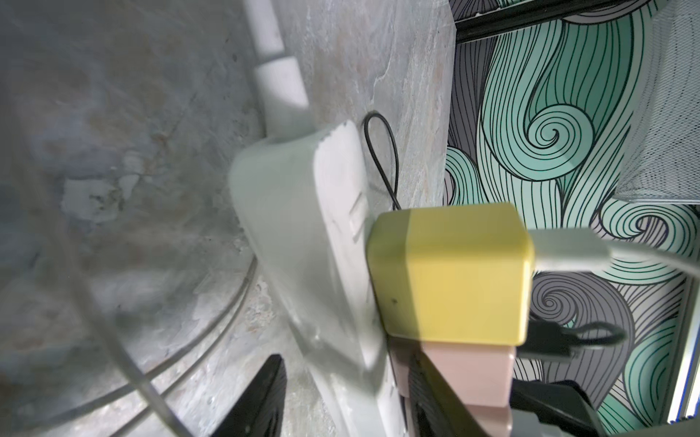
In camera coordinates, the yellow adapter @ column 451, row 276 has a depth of 7.6 centimetres.
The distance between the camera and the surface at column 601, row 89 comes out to 44.8 centimetres.
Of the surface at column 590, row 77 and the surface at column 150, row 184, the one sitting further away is the surface at column 590, row 77.
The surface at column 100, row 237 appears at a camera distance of 8.2 centimetres.
